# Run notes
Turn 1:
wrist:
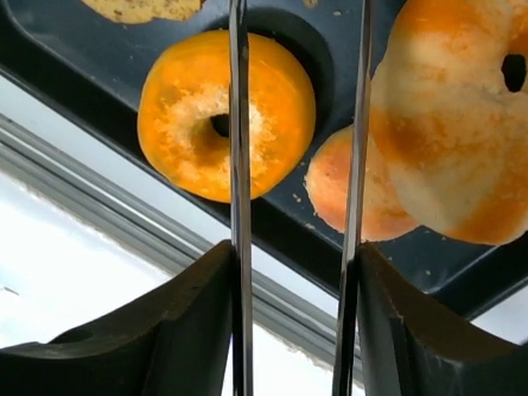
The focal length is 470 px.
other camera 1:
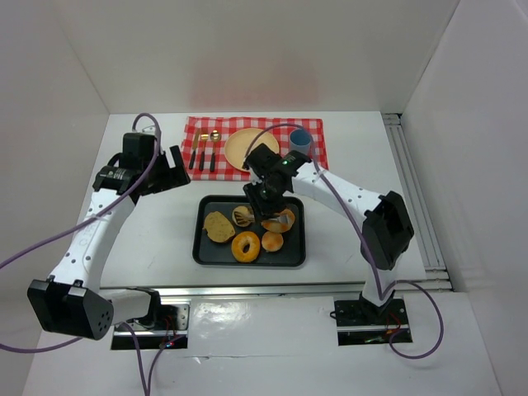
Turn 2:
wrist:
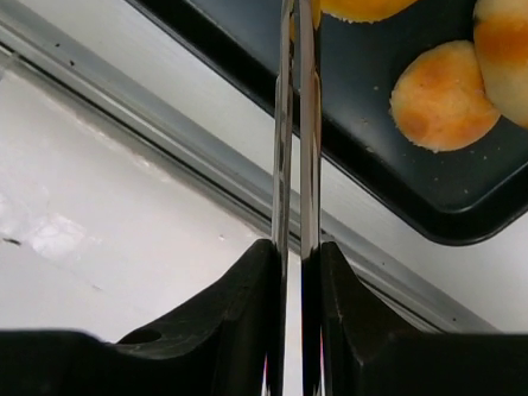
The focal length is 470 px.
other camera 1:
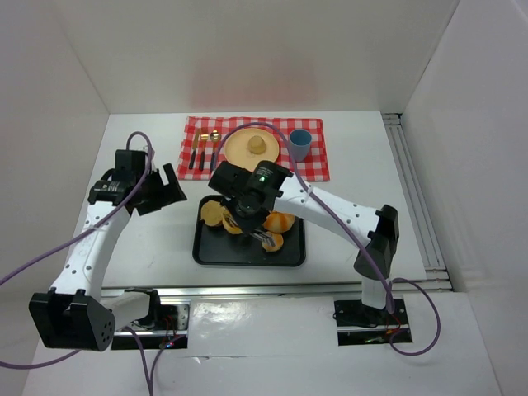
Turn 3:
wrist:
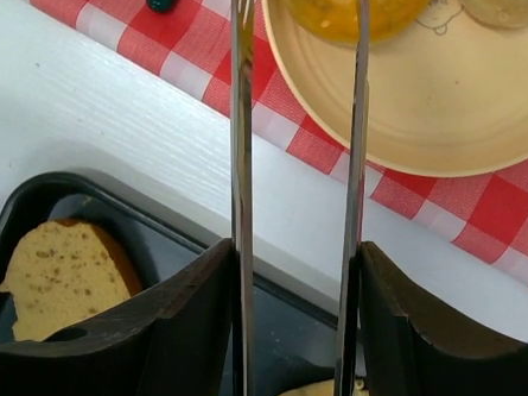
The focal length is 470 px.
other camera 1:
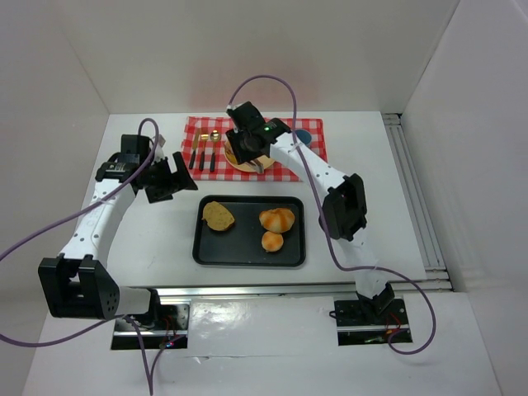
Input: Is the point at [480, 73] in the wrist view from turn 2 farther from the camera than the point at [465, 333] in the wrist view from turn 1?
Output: Yes
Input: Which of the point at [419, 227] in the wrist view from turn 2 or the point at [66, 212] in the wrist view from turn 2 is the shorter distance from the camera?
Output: The point at [419, 227] in the wrist view from turn 2
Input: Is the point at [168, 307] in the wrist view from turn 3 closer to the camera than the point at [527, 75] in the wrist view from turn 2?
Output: Yes
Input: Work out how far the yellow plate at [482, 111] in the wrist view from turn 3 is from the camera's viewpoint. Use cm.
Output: 25.5 cm
